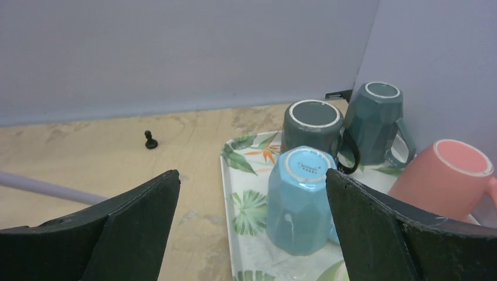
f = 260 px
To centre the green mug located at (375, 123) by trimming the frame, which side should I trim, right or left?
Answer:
left
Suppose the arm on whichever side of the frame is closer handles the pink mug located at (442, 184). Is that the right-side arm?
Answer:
yes
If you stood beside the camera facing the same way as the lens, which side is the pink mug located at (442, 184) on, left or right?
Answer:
right
